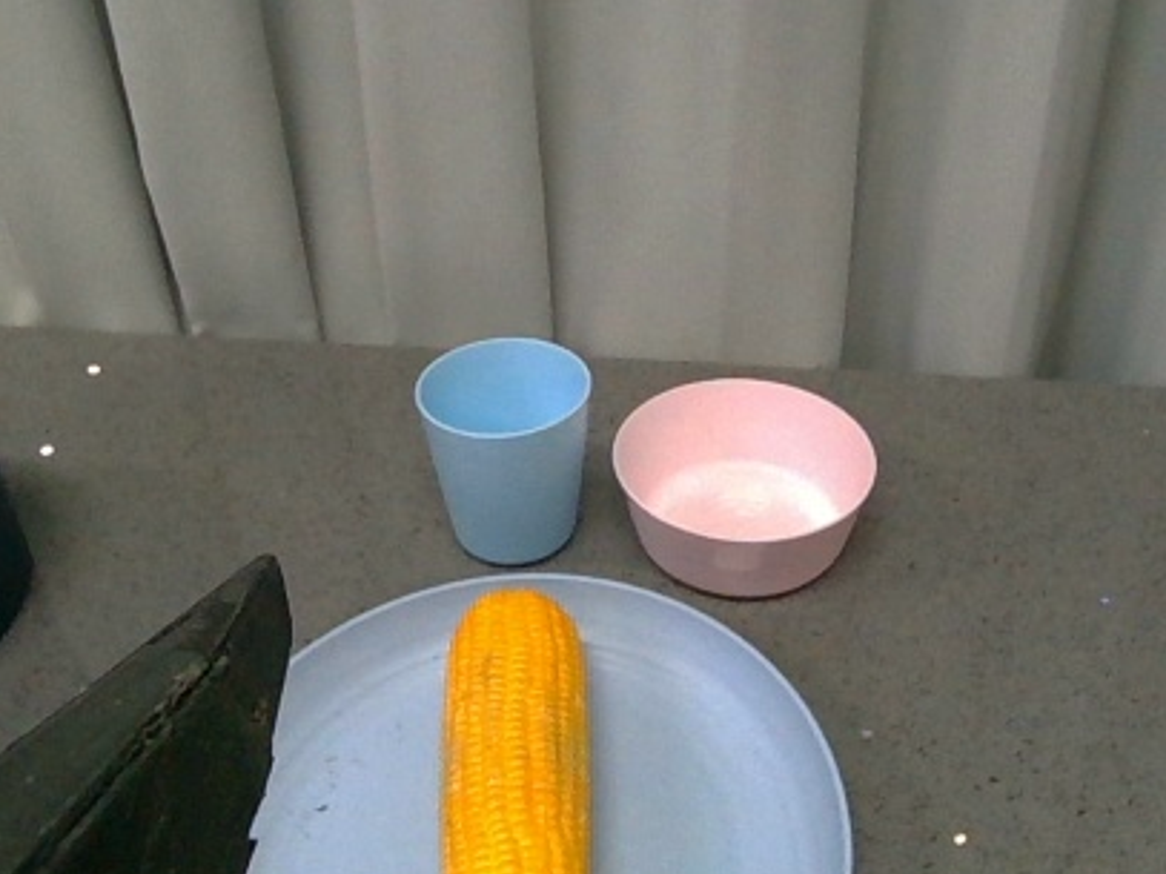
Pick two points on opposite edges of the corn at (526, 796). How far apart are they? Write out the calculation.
Physical size ≈ 4.9 cm
Edge pixels: (442, 796), (591, 796)
Apparent size = 591 − 442 = 149 px
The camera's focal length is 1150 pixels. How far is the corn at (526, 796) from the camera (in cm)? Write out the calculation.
Depth = focal length × physical size / apparent size = 1150 × 4.9 / 149 = 37.8 cm
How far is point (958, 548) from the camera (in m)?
0.535
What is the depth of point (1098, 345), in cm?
68.4
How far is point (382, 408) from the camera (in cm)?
64.0
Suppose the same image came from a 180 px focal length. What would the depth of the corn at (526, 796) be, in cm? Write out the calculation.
Depth = focal length × physical size / apparent size = 180 × 4.9 / 149 = 5.9 cm
